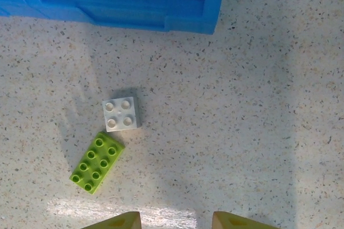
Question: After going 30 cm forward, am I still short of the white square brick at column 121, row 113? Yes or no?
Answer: no

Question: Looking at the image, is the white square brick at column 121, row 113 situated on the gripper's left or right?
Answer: left

